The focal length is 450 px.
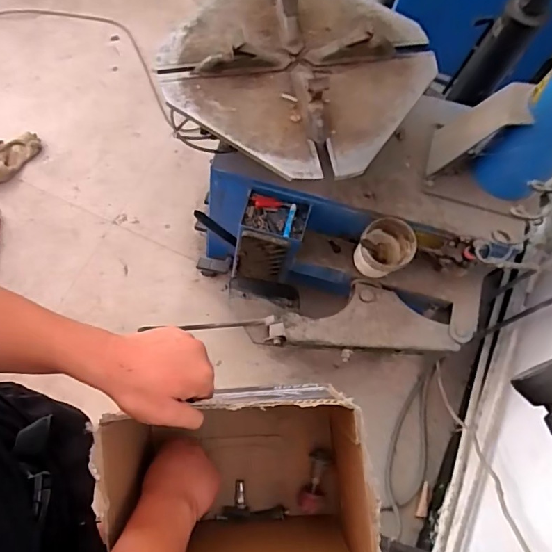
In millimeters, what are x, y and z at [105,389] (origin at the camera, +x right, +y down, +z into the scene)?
(-152, 101, 368)

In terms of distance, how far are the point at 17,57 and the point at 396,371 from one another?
1.731 metres

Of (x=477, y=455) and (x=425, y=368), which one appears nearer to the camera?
(x=477, y=455)

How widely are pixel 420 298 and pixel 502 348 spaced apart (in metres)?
0.374

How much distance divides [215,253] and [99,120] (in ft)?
2.337

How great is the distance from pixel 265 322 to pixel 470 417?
2.147 feet

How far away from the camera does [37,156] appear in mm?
1497

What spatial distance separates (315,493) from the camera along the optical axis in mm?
558

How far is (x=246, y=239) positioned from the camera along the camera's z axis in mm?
1101

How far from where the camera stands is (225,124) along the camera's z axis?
94.0cm

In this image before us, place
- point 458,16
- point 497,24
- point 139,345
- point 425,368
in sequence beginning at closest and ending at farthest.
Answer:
point 139,345, point 497,24, point 425,368, point 458,16

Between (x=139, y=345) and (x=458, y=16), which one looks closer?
(x=139, y=345)

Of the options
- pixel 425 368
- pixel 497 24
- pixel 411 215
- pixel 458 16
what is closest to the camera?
pixel 411 215

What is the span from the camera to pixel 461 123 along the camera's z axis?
1.146m

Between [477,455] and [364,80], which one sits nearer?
[364,80]

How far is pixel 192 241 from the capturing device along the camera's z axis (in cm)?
154.1

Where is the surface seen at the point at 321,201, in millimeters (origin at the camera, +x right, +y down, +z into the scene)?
(97, -168, 1125)

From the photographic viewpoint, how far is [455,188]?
1145 millimetres

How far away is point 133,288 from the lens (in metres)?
1.431

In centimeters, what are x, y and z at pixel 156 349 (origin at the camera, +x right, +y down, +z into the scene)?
(-11.0, 6.8, 39.1)

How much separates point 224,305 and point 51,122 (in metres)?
0.920

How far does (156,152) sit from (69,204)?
353mm

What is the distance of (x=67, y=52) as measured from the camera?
1.682 metres
